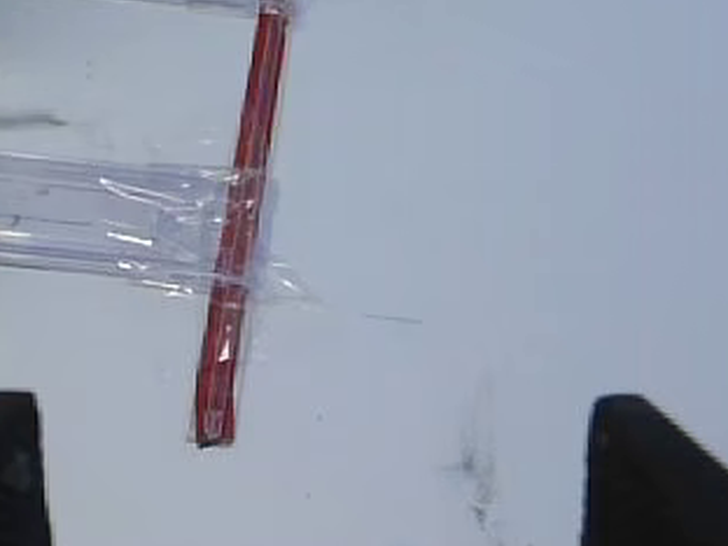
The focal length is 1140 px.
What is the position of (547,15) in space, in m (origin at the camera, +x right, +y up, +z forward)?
(0.064, 0.090, 0.393)

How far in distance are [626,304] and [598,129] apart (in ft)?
0.210

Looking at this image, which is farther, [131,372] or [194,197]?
[194,197]

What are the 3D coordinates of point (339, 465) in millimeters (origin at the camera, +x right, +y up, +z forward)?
(-7, -50, 303)

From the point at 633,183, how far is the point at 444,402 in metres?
0.099

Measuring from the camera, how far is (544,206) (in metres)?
0.351

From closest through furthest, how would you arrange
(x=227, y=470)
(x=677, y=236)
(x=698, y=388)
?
(x=227, y=470)
(x=698, y=388)
(x=677, y=236)

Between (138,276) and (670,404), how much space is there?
152 mm

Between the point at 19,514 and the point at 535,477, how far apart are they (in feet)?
0.699

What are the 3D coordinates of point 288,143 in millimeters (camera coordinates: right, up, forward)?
(-24, 41, 354)

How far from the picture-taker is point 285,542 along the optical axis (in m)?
0.291

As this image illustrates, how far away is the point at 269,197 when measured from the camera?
0.343 meters

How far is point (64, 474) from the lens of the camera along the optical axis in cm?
29.4

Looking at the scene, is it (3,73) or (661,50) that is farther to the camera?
(661,50)

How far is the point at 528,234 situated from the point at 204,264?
98 mm

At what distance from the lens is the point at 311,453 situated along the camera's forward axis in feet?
0.995

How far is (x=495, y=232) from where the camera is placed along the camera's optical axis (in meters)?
0.345

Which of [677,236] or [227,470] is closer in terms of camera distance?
[227,470]

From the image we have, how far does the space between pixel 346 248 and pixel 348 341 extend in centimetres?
3.1

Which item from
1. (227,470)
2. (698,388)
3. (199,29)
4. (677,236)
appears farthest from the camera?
(199,29)

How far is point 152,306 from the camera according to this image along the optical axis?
1.051 ft

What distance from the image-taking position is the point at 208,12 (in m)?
0.379

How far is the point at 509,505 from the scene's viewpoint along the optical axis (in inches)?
11.88
